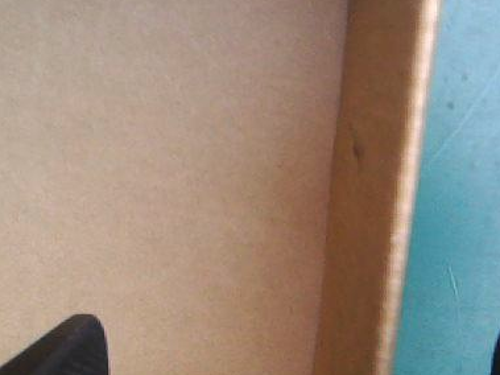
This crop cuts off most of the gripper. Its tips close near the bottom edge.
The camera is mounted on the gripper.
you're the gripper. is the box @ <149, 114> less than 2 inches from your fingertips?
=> no
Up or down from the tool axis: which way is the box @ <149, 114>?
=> up
